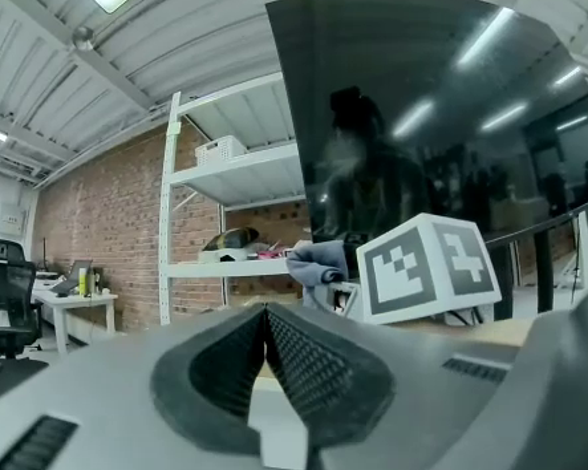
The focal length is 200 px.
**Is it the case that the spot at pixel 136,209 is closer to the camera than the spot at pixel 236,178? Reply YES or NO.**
NO.

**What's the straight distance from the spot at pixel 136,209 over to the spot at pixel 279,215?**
1.46 metres.

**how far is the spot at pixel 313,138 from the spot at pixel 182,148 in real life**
1.79 metres.

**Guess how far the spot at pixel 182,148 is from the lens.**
1.59 metres.

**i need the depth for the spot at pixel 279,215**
1.39 metres.

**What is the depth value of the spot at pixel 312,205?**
0.32 metres.

